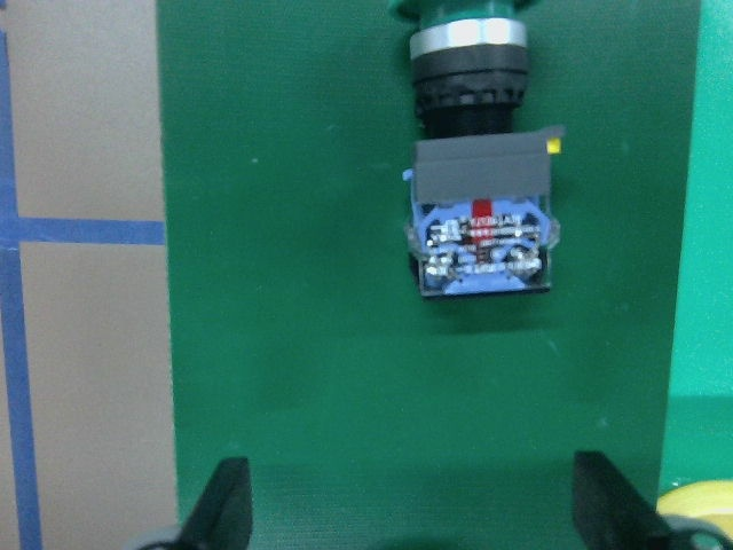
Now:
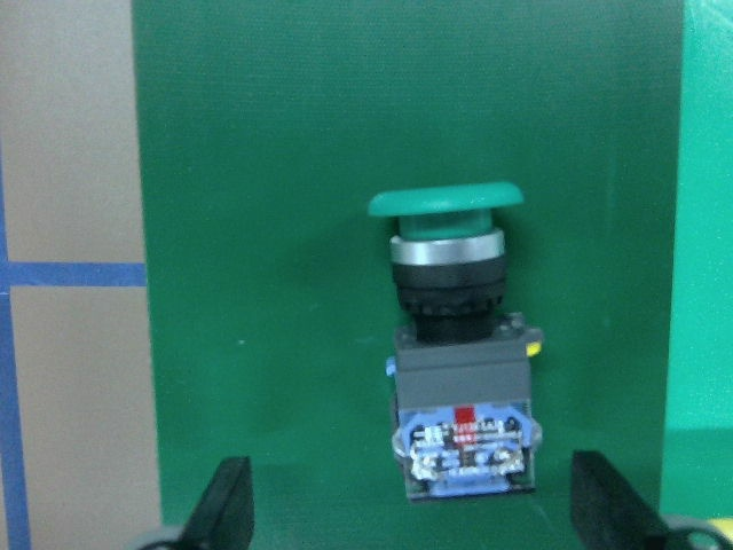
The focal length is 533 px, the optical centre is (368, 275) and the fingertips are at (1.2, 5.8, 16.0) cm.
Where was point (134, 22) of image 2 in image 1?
out of view
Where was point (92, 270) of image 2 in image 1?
[102, 228]
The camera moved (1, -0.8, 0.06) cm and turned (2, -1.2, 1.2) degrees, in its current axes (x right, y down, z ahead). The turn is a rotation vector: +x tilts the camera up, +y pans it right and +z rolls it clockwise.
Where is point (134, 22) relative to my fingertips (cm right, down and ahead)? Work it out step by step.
Match in image 1: out of view, so can't triangulate
Estimated depth: about 14.1 cm
Right of the camera = (x - centre x) * depth / focal length = (134 - 368) * 14.1 / 533 = -6.2 cm
Down from the camera = (y - centre y) * depth / focal length = (22 - 275) * 14.1 / 533 = -6.7 cm
From the fingertips = (right, down, depth) - fingertips = (-6.2, -6.7, 14.1) - (1.2, 5.8, 16.0) = (-7.4, -12.5, -1.9) cm
If I closed now, would that point be between the fingertips? no
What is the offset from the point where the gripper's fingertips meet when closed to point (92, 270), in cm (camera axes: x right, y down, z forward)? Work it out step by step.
Match in image 1: (102, 228)
Lens distortion: small
Corrected for the turn = (102, 228) rotated by (-2, 1.2, -1.2) degrees = (116, 252)
Parallax in x = 116 - 92 = 24 px
Pixels from centre = 116 - 368 = -252 px
Depth = (focal length * move right - pixels from centre * move ahead) / parallax = (533 * 1 - (-252) * 0.06) / 24 = (533 - (-15.12)) / 24 = 548.12 / 24 = 22.8 cm
Right of the camera = (x - centre x) * depth / focal length = (92 - 368) * 22.8 / 533 = -11.8 cm
Down from the camera = (y - centre y) * depth / focal length = (270 - 275) * 22.8 / 533 = -0.2 cm
From the fingertips = (right, down, depth) - fingertips = (-11.8, -0.2, 22.8) - (1.2, 5.8, 16.0) = (-13.0, -6.0, 6.8) cm
If I closed now, would that point be between the fingertips? no
